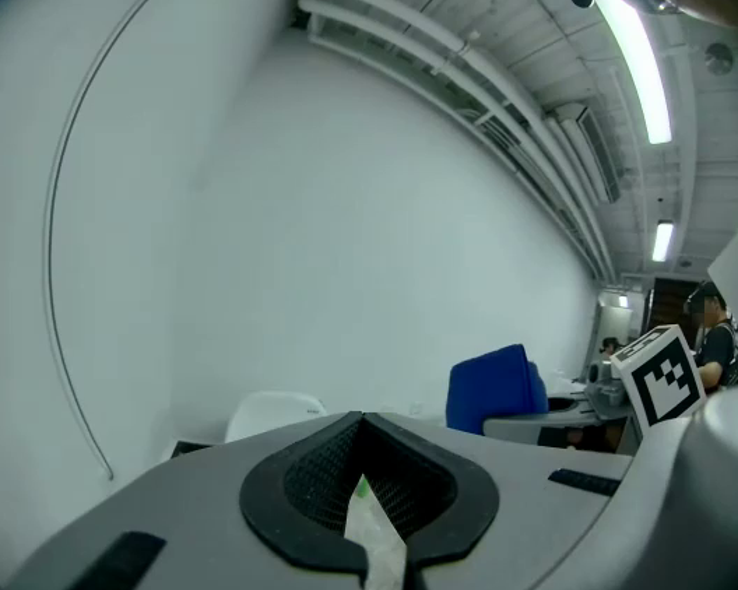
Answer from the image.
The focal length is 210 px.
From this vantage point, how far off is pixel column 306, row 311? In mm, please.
1081
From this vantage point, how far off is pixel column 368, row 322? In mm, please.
1240
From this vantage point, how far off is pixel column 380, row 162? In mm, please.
1193
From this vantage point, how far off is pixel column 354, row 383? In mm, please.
1233
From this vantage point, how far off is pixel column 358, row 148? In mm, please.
1124
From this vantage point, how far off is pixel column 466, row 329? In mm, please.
1605
